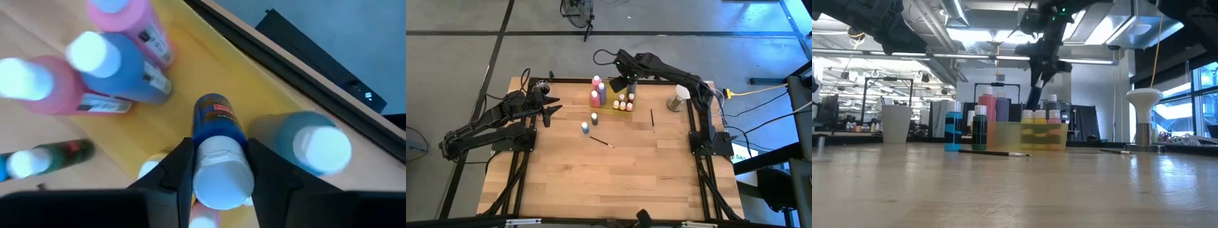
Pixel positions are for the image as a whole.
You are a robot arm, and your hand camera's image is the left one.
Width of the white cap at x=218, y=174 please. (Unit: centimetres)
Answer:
roughly 2.3 centimetres
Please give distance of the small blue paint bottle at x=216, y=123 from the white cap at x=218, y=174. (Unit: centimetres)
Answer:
roughly 3.1 centimetres
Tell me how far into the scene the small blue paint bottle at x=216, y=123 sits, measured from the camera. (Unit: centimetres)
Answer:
roughly 10.7 centimetres
